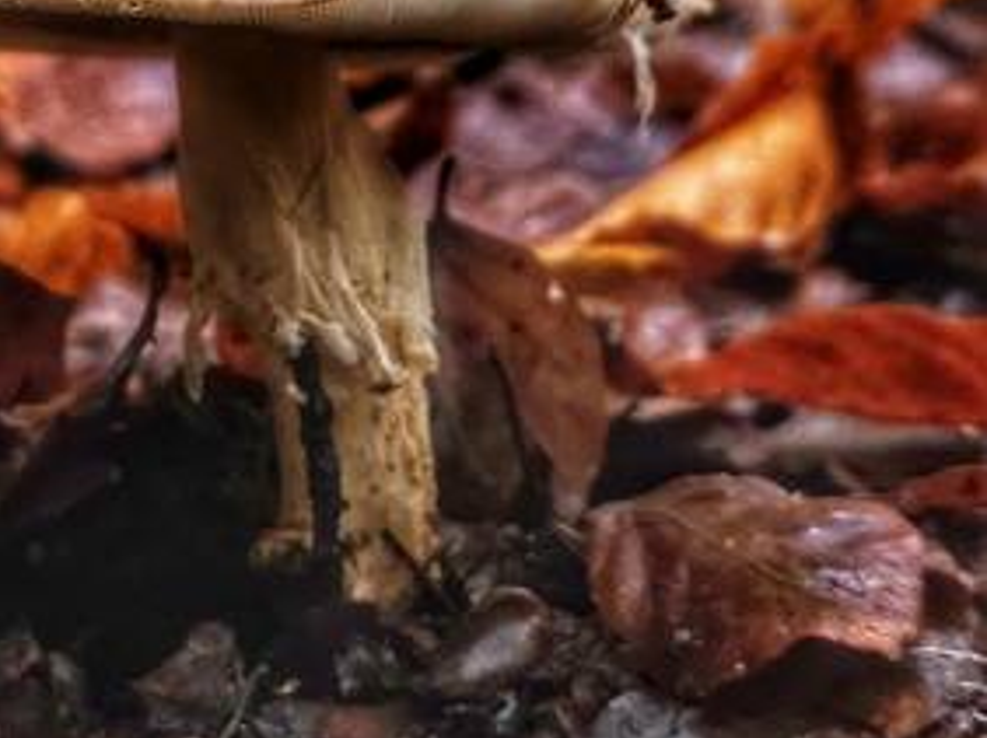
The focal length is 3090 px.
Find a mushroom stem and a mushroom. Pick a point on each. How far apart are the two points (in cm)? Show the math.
Mushroom stem: pixel (320, 285), depth ~ 33.4 cm
Mushroom: pixel (236, 40), depth ~ 32.5 cm
Offset across the image ~ 2.8 cm
Depth offset = 33.4 - 32.5 = 0.9 cm
Distance = sqrt(offset across the image**2 + depth offset**2) = sqrt(2.8**2 + 0.9**2) = 2.9 cm
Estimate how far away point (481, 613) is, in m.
0.327
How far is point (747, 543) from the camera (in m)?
0.326
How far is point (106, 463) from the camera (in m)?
0.350
